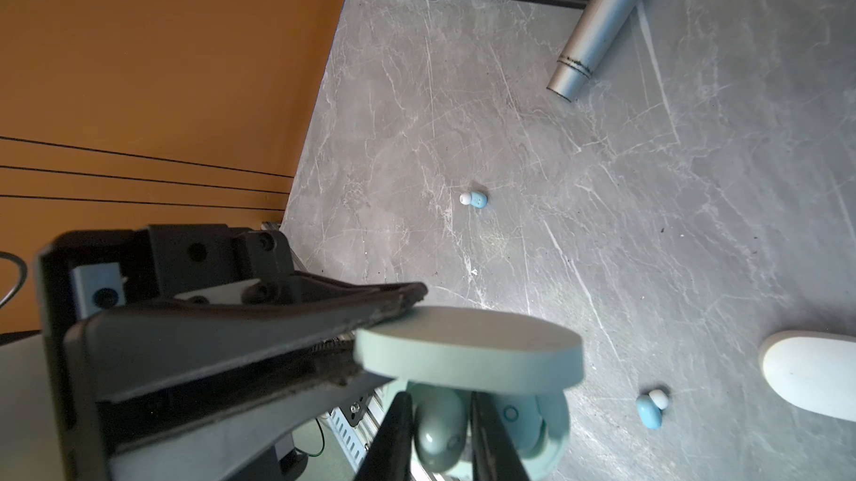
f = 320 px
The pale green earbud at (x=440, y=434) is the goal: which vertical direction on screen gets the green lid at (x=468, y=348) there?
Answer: Down
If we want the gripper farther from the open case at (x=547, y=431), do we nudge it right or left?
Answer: Left
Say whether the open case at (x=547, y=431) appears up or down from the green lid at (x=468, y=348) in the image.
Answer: Down
